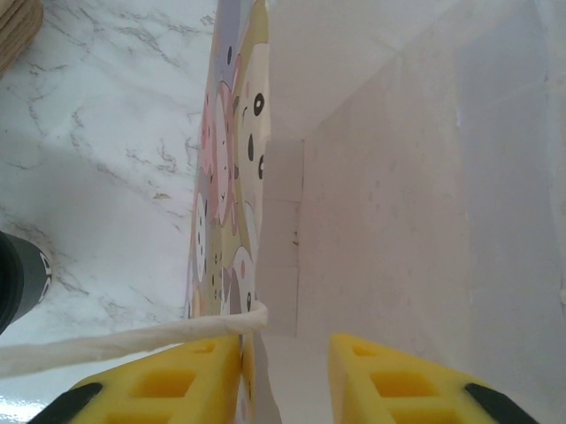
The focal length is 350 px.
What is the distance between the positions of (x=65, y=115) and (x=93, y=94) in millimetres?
31

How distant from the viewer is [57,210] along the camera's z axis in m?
0.303

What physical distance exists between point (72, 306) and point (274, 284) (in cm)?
18.1

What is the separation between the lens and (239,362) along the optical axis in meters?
0.087

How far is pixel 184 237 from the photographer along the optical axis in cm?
33.2

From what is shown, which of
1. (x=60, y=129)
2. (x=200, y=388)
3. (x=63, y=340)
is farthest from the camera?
(x=60, y=129)

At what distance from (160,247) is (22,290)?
12.9 cm

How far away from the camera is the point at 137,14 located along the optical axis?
34.3cm

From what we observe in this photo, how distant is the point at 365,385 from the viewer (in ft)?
0.209

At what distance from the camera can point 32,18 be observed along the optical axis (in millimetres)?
264

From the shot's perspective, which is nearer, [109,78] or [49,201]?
[49,201]

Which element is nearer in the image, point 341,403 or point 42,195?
point 341,403

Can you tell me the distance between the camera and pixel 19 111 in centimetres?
30.3

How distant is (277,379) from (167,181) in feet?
0.718

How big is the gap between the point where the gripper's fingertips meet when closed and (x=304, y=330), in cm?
25.8

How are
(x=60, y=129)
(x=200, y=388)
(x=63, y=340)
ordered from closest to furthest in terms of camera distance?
(x=200, y=388) → (x=63, y=340) → (x=60, y=129)

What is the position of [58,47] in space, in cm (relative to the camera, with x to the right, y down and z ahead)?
(-20.7, -15.5, 31.9)

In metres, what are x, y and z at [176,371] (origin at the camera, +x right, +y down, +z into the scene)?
(-0.022, 0.032, 0.071)

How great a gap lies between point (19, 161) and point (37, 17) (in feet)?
0.386

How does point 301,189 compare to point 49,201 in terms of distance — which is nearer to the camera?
point 49,201

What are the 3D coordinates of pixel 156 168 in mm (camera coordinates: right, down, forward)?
(-121, -45, 332)

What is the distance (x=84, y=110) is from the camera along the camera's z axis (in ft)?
1.045

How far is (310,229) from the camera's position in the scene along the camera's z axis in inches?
13.37

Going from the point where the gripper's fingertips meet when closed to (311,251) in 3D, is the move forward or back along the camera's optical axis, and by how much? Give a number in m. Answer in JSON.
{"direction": "forward", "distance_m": 0.243}

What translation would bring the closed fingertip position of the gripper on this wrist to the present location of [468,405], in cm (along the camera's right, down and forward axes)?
(3.0, -0.4, -3.6)

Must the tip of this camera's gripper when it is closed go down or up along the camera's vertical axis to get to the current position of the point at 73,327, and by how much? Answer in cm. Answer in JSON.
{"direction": "down", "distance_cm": 6.1}

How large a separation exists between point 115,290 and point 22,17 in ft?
0.732
